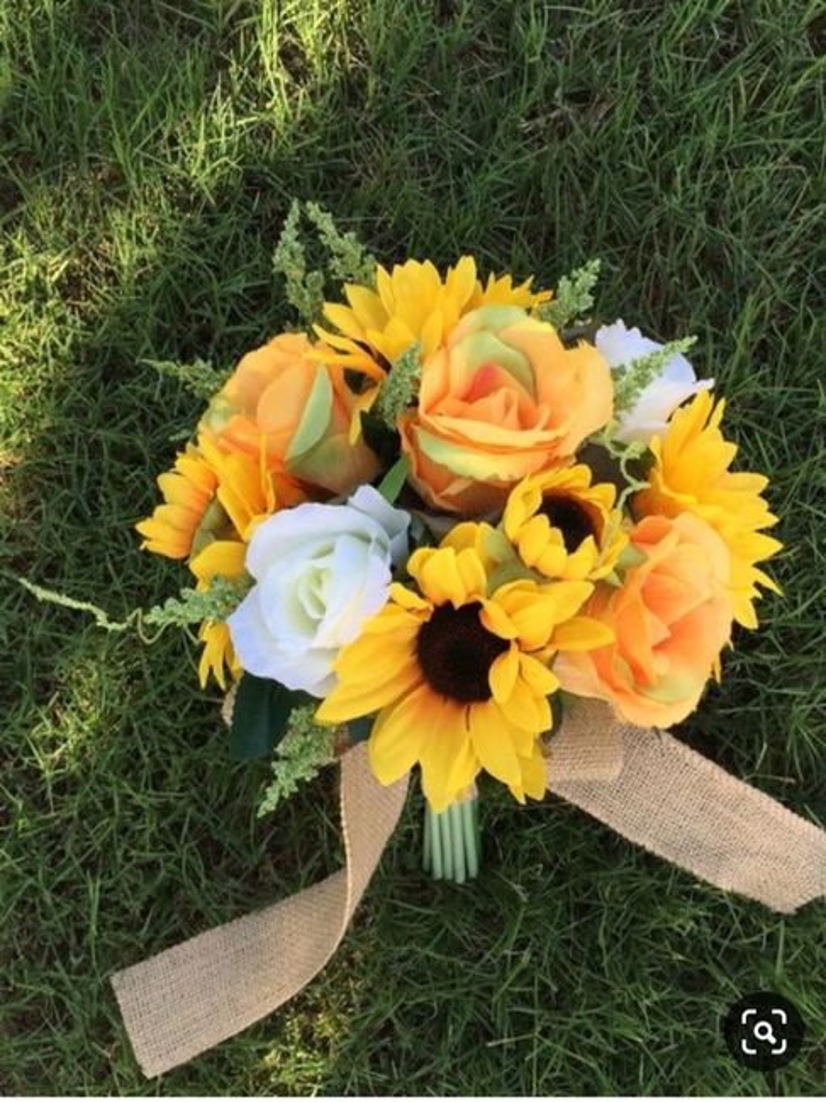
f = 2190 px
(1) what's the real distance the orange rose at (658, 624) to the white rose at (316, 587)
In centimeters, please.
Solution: 14.1 centimeters.
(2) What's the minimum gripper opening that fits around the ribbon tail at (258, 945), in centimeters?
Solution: 5.1 centimeters.
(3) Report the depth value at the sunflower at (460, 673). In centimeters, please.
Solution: 91.3 centimeters.
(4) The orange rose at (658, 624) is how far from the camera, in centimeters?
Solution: 89.7 centimeters.
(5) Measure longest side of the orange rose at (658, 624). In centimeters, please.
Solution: 8.7 centimeters.
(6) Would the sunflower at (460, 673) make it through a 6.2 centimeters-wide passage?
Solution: No.
